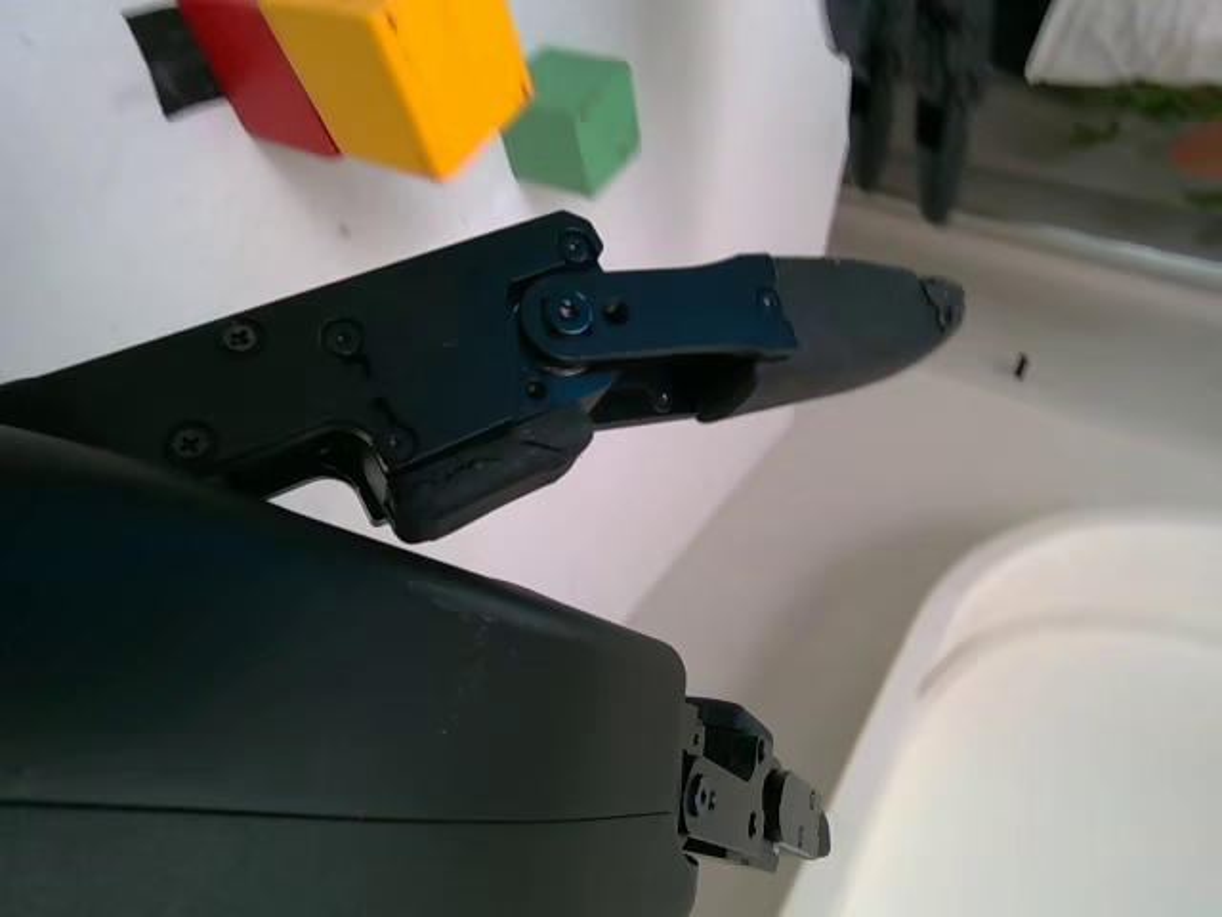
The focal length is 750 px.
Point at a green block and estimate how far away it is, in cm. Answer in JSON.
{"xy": [575, 138], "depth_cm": 33.4}
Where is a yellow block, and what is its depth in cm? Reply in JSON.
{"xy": [413, 81], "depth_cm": 19.1}
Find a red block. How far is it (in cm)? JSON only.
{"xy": [256, 77], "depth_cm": 22.6}
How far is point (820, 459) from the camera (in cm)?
154.6
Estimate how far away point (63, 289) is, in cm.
22.9
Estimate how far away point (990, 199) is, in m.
2.282
